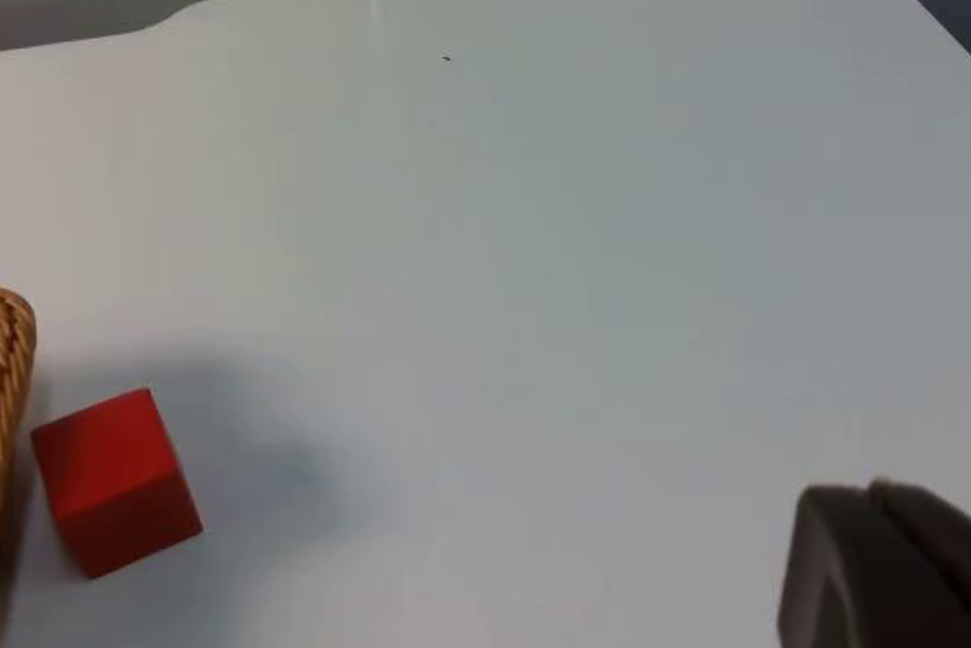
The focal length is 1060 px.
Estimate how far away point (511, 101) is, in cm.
67.0
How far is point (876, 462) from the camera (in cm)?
46.8
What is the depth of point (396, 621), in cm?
42.5
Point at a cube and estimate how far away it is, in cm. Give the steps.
Pixel: (115, 478)
Opposite edges: (85, 409), (141, 557)
Size in the image = sqrt((141 - 85)^2 + (557 - 409)^2) = 158 px
Physical size ≈ 6.6 cm
Distance = focal length * physical size / size in the image = 1060 * 6.6 / 158 = 44.3 cm
